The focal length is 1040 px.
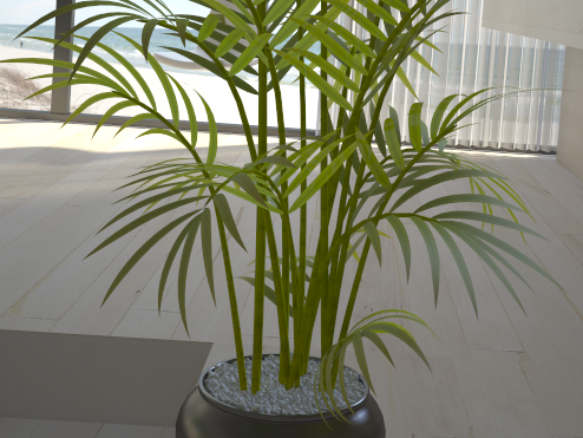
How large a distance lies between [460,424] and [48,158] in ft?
8.63

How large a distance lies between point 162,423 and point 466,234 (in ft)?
3.73

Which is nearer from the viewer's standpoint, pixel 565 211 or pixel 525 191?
pixel 565 211

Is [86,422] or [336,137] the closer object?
[336,137]

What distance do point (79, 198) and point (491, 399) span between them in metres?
1.83

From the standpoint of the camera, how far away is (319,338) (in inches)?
85.1

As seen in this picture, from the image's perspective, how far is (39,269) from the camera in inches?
100

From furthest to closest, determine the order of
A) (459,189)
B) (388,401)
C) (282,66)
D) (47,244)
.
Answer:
1. (459,189)
2. (47,244)
3. (388,401)
4. (282,66)

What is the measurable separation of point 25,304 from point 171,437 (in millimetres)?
450

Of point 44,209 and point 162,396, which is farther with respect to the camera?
point 44,209

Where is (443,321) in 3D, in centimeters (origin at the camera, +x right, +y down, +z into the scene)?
(33, 22, 231)

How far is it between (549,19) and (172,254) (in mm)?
2294

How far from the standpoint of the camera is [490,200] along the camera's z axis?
1.21 m

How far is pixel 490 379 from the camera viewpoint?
1.98m

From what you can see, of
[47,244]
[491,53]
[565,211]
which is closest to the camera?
[47,244]

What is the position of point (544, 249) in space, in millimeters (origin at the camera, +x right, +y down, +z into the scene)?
(735, 91, 3026)

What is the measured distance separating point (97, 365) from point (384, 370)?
0.56 metres

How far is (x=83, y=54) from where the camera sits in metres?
0.98

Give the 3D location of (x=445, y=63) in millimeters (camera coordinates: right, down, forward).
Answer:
(714, -719, 4781)

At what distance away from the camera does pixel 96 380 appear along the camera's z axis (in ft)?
6.99

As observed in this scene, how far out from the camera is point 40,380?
84.0 inches

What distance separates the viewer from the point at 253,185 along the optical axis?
1.03m

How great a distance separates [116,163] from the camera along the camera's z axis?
4.03m
